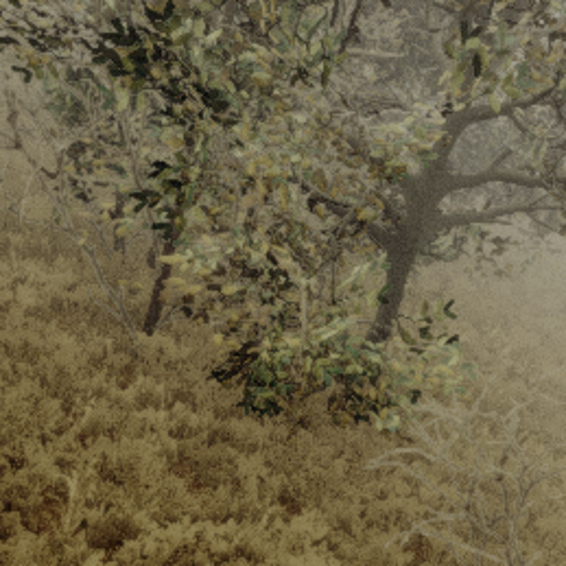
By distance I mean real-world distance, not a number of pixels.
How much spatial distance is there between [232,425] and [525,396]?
5616 mm

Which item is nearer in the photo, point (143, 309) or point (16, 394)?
point (16, 394)

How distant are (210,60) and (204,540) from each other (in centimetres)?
412

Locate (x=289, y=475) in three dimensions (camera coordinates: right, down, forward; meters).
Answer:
(0.08, 2.13, 7.49)

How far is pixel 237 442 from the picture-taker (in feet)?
25.5

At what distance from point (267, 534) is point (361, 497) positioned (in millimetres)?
1628

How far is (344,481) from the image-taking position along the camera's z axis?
290 inches

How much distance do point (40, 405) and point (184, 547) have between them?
1887 mm

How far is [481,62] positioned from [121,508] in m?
4.63

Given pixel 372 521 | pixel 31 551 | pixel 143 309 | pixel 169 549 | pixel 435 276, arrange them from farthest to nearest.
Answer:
1. pixel 435 276
2. pixel 143 309
3. pixel 372 521
4. pixel 169 549
5. pixel 31 551

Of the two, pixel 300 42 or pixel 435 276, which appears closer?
pixel 300 42

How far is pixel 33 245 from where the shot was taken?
34.5 feet

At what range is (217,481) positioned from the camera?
23.5 ft

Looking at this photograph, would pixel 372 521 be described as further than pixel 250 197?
Yes

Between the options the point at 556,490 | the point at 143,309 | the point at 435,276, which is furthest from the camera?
the point at 435,276

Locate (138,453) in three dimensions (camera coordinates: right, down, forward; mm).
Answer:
(-1388, 1702, 6885)

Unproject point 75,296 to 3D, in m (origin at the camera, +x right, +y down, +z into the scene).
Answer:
(-2.50, 0.23, 9.00)

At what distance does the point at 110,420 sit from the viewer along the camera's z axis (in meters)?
7.23

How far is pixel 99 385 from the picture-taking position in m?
7.84

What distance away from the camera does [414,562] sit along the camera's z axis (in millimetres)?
6980

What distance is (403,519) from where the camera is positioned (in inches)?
278

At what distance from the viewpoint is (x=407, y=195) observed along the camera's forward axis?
364 inches

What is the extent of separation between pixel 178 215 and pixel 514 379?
7.57 metres
